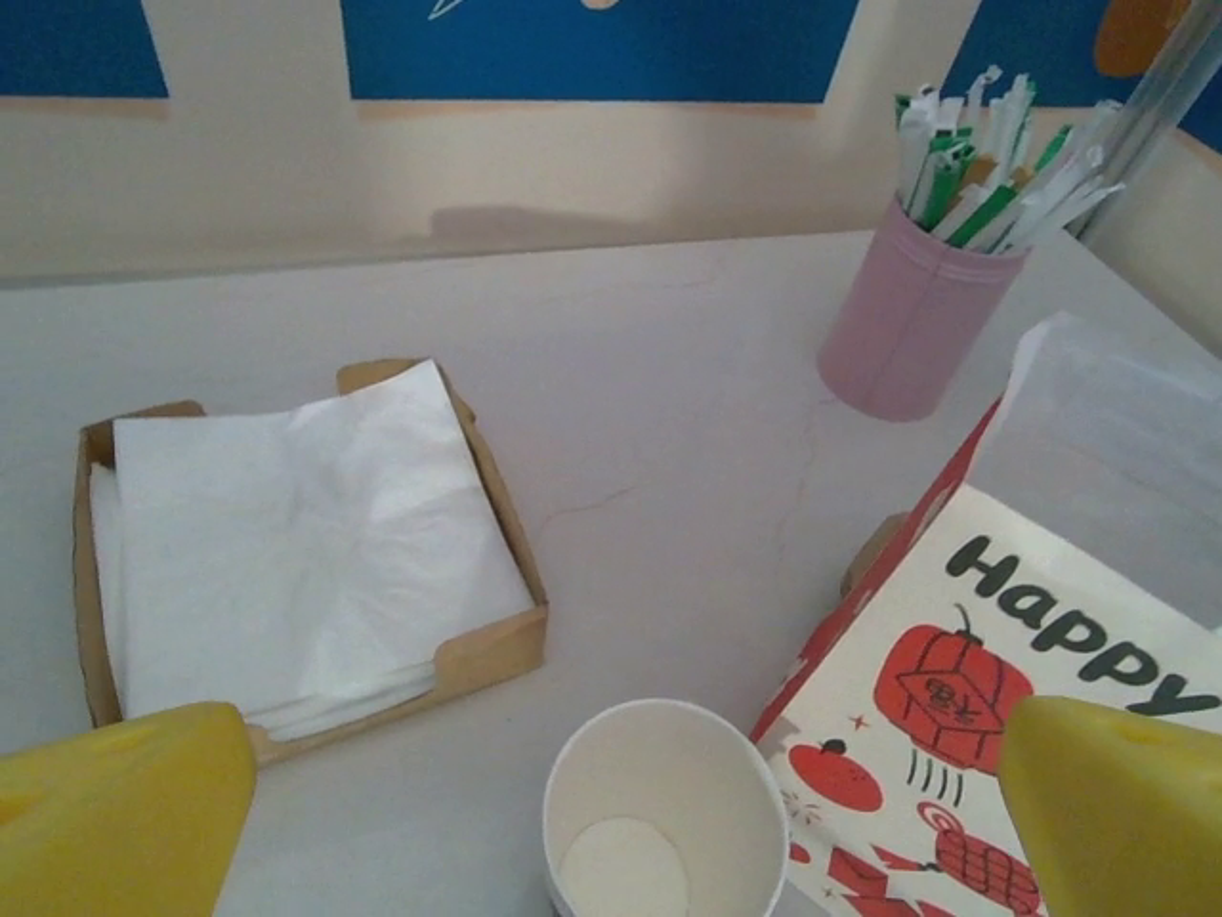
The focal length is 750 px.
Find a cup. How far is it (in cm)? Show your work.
Pixel: (919, 306)
Opposite edges: (851, 289), (971, 344)
Size in the image = √((971 - 851)² + (344 - 289)²) = 132 px
Actual size ≈ 9.7 cm
Distance = focal length × actual size / size in the image = 750 × 9.7 / 132 = 55.1 cm
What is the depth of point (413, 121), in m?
0.596
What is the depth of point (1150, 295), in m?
0.839
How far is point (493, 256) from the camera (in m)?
0.677
